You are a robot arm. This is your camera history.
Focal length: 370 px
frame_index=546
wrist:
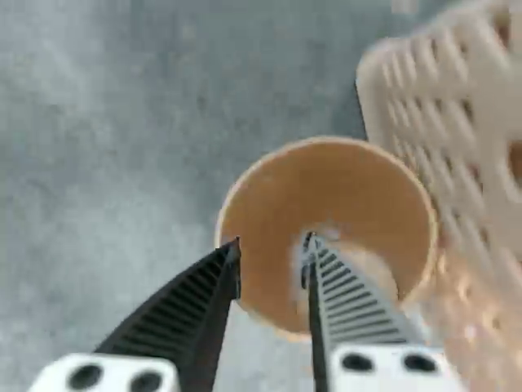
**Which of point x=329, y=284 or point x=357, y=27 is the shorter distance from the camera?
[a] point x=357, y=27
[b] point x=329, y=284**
[b] point x=329, y=284

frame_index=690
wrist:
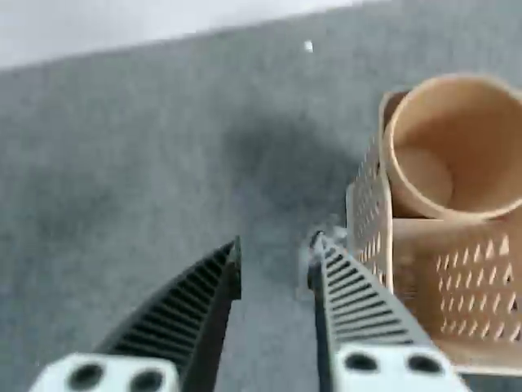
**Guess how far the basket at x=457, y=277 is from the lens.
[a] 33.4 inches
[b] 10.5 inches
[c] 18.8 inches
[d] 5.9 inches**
[b] 10.5 inches

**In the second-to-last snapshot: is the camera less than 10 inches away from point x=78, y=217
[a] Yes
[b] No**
[a] Yes

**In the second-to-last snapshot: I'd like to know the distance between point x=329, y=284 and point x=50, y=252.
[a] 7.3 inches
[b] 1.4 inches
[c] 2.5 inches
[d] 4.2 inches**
[a] 7.3 inches

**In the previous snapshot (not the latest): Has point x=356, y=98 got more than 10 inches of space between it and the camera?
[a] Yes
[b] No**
[b] No

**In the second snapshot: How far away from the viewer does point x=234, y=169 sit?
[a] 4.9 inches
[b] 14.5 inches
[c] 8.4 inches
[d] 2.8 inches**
[b] 14.5 inches

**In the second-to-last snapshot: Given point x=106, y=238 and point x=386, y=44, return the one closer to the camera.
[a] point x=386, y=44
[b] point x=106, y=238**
[a] point x=386, y=44

